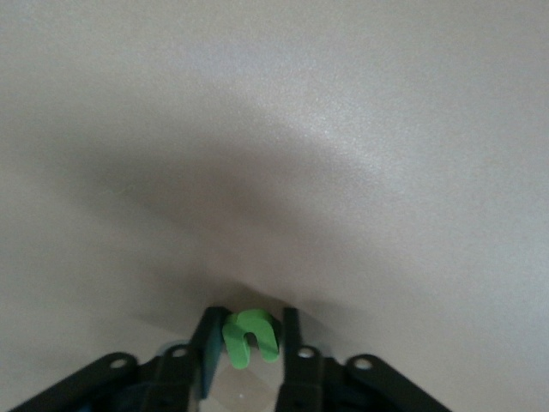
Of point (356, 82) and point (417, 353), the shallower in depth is point (356, 82).
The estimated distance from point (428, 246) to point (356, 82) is 8 centimetres.
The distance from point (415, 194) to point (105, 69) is 14 centimetres.
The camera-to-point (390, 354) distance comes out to 16 centimetres.
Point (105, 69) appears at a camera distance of 14 centimetres.
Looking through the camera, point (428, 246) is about 15 centimetres away.
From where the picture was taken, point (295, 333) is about 13 centimetres away.
